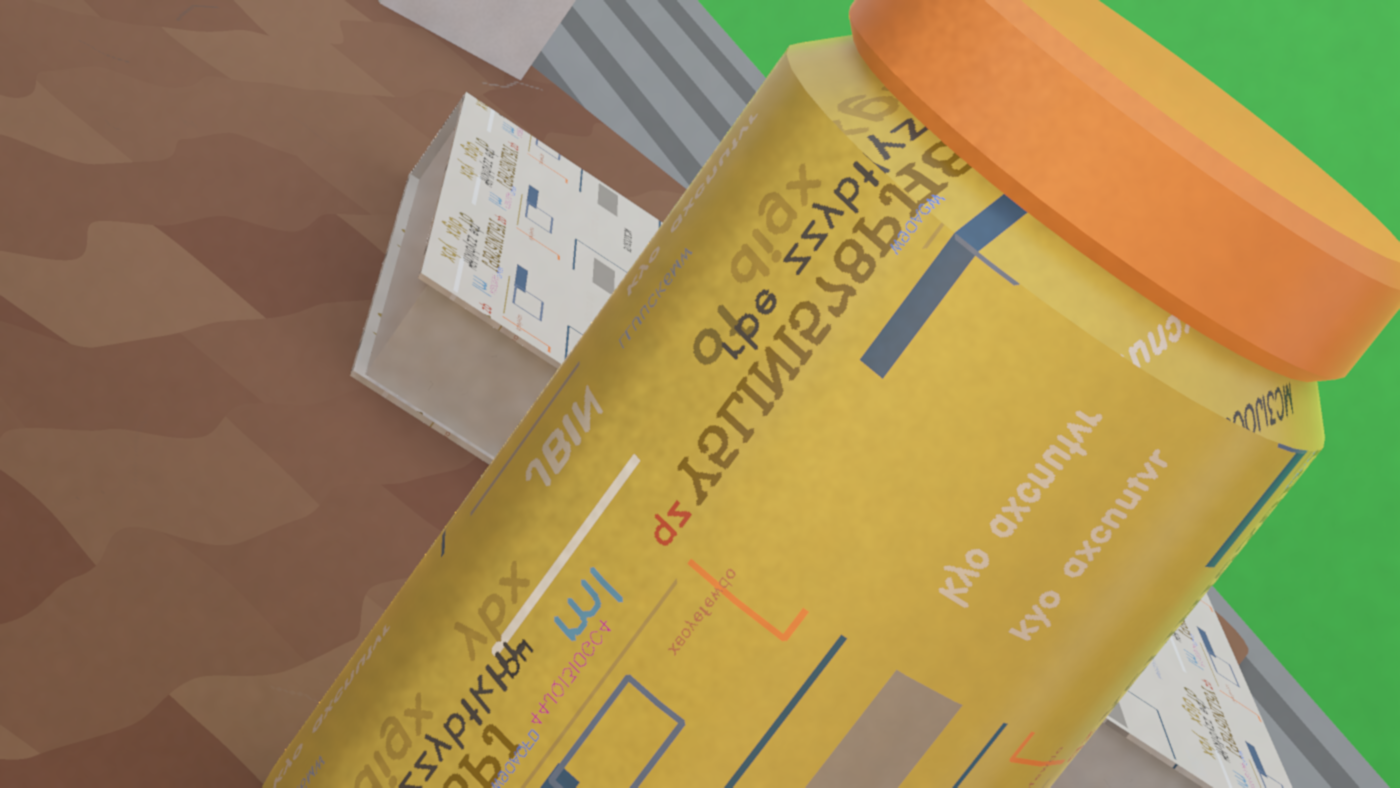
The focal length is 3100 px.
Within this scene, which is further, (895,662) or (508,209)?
(508,209)

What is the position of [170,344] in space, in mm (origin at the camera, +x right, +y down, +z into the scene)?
(-77, -7, 450)

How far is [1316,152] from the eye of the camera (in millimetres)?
3515

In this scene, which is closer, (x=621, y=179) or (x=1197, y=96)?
(x=1197, y=96)

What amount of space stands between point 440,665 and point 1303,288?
0.094 meters

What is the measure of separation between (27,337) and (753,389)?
15.7 cm

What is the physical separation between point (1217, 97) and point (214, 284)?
20.1cm

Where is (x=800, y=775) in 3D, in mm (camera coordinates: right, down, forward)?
(10, 37, 301)

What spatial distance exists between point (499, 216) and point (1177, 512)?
0.255 meters

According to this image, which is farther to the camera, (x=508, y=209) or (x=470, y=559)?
(x=508, y=209)

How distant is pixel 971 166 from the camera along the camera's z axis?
29.2 cm

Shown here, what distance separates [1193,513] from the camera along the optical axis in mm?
300

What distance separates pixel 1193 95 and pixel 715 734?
0.082 metres

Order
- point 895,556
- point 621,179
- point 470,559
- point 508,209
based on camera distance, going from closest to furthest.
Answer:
point 895,556 < point 470,559 < point 508,209 < point 621,179

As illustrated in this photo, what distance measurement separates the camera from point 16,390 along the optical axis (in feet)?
1.323

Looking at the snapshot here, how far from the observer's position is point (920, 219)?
290 mm

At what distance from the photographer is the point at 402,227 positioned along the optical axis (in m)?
0.567

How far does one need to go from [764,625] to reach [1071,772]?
0.738 ft

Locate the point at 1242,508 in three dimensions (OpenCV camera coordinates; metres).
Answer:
(0.053, 0.011, 0.304)

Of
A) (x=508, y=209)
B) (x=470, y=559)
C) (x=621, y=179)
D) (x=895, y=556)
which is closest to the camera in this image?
(x=895, y=556)

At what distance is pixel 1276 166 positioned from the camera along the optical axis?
308 millimetres

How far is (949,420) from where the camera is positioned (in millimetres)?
290

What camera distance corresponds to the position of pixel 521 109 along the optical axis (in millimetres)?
706
